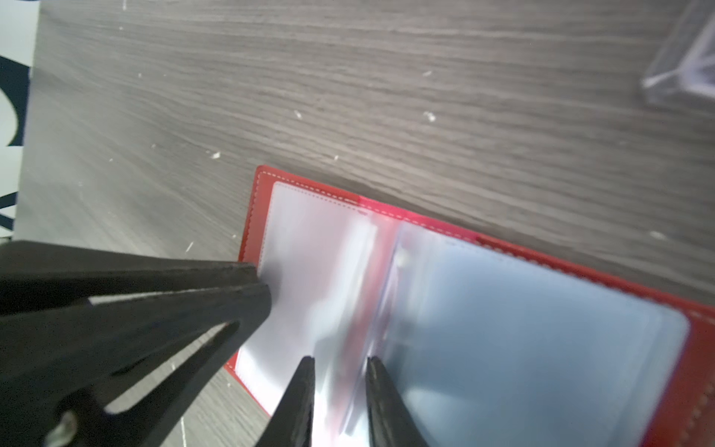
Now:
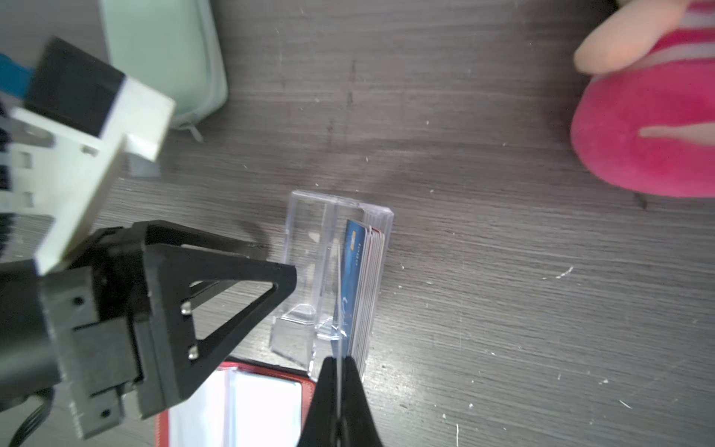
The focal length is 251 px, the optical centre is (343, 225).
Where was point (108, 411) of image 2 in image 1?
moved
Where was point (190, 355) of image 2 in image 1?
moved
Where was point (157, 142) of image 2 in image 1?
moved
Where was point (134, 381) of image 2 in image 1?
moved
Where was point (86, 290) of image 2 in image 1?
moved
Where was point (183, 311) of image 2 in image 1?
moved
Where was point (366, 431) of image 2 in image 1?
on the gripper
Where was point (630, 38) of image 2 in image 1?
out of view
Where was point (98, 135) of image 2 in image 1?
out of view
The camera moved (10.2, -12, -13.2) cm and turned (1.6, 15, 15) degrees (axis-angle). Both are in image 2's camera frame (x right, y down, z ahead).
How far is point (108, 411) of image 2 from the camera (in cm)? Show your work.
In image 1: it moved, so can't triangulate
Depth by eye ≈ 10.4 cm
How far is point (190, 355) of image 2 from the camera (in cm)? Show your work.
In image 1: it moved, so can't triangulate
Depth by eye ≈ 12.0 cm
